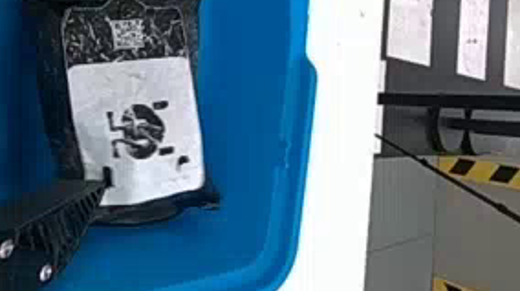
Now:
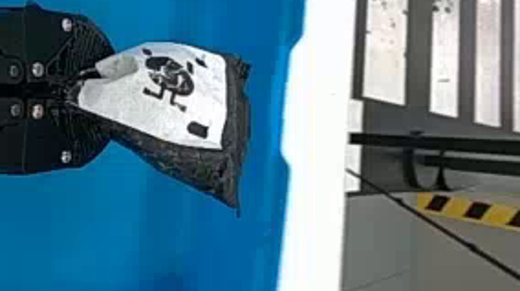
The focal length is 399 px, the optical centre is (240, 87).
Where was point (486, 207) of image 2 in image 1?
[514, 171]
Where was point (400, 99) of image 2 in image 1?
[425, 60]
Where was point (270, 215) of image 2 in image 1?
[291, 127]
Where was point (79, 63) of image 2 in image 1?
moved
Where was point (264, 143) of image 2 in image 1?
[285, 40]
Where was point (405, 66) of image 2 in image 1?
[432, 25]
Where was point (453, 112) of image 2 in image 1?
[481, 75]
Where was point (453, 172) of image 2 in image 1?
[479, 136]
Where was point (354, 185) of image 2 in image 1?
[378, 148]
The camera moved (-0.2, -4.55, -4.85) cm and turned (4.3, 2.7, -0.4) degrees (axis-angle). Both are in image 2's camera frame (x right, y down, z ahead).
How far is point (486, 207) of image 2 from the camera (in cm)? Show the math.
In image 1: (514, 171)
Lens distortion: small
Without the rotation = (514, 171) rotated by (-4.3, -2.7, 0.4) degrees = (491, 202)
Parallax in x = 491 − 486 = 5 px, too small to triangulate
Depth ≈ 192.5 cm
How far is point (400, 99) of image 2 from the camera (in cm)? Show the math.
In image 1: (425, 60)
Lens distortion: small
Without the rotation = (425, 60) rotated by (-4.3, -2.7, 0.4) degrees = (402, 91)
Parallax in y = 91 − 99 = -8 px, too small to triangulate
Depth ≈ 209.3 cm
